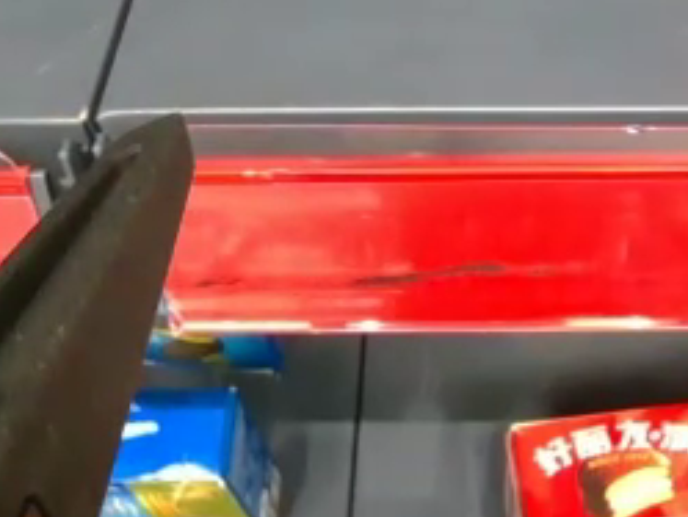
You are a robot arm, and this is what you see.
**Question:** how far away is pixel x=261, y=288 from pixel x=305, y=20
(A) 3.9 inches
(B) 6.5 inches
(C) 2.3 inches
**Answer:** C

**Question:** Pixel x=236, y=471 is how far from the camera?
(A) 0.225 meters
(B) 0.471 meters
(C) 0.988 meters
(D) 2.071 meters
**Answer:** B

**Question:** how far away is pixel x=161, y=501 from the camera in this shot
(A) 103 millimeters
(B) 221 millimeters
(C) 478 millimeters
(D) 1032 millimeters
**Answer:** C

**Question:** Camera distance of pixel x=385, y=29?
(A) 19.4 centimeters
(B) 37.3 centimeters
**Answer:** A

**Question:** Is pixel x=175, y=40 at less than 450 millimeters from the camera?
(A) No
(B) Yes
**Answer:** B

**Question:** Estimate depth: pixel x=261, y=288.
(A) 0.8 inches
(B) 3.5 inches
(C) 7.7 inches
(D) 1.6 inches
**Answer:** C

